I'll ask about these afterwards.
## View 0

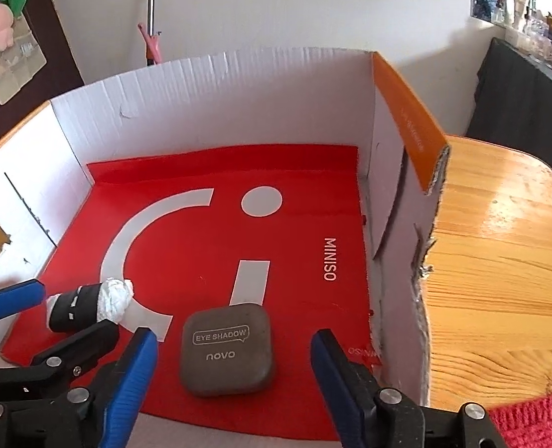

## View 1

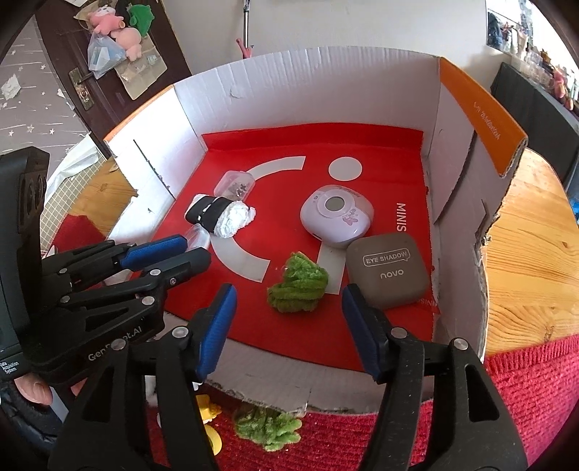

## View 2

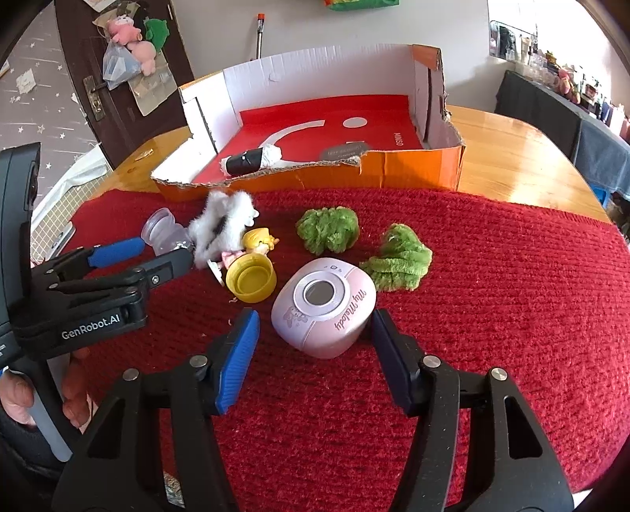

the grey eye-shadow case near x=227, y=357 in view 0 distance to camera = 13.6 centimeters.
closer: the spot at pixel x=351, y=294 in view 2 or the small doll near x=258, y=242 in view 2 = The spot at pixel x=351, y=294 in view 2.
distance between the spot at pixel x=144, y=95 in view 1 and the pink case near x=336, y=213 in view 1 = 140.7 centimeters.
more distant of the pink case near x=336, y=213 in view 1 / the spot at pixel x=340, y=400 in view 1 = The pink case near x=336, y=213 in view 1.
